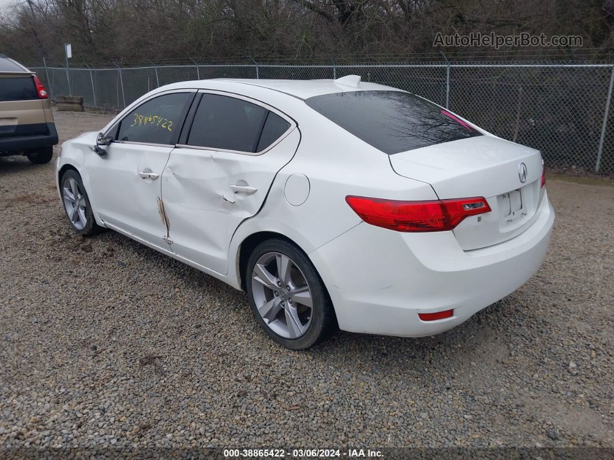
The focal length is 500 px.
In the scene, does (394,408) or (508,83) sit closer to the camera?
(394,408)

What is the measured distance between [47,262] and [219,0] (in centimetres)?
1391

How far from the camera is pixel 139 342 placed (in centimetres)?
333

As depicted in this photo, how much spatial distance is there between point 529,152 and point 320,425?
2113 mm

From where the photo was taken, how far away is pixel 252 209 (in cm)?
312

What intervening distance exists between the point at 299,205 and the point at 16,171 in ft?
25.0

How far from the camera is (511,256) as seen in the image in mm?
2791

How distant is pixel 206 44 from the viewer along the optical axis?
658 inches

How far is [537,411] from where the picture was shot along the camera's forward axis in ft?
8.63

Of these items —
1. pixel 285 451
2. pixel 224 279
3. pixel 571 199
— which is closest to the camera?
pixel 285 451

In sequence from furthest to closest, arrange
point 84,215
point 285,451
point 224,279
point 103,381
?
point 84,215 → point 224,279 → point 103,381 → point 285,451

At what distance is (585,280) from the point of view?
13.7 ft

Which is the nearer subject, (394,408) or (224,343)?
(394,408)

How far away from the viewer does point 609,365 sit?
299cm

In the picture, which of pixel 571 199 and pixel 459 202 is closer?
pixel 459 202

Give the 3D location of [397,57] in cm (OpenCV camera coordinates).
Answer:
(203, -386, 1125)

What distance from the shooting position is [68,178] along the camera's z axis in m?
5.21

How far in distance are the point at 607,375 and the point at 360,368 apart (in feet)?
4.67

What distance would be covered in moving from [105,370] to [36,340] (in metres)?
0.69

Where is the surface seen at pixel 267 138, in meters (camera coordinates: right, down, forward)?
(-0.25, -0.59, 3.23)

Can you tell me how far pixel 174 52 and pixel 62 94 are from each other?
838 centimetres

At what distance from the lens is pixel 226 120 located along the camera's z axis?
3535mm

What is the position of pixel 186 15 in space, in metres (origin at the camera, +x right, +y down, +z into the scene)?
(-4.19, -7.43, 17.45)
